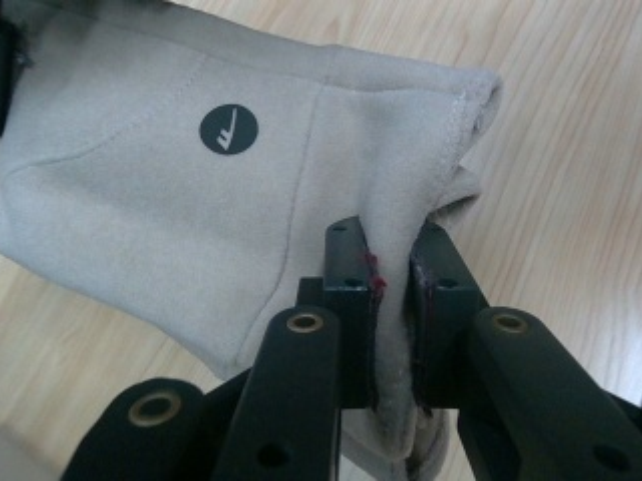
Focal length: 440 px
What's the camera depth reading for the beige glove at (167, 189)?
Depth: 5.5 inches.
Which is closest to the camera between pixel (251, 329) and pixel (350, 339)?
Pixel (350, 339) is nearer.
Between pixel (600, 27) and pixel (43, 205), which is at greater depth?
Probably pixel (600, 27).
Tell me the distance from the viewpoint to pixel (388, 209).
Approximately 3.9 inches.
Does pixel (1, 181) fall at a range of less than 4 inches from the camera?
no
